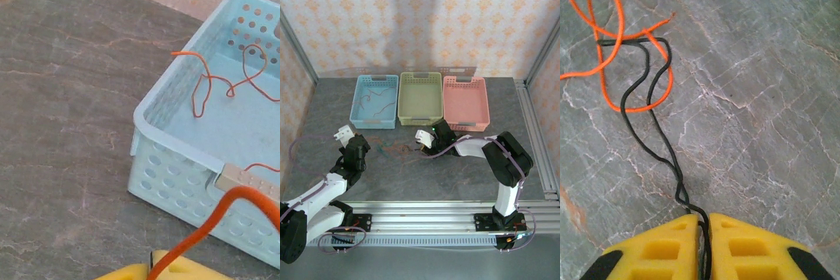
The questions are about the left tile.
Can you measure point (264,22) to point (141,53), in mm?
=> 153
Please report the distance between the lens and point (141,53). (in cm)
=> 42.2
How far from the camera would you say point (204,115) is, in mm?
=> 360
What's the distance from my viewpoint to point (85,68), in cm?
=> 38.0
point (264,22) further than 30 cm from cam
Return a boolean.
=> true
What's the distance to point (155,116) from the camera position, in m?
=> 0.260
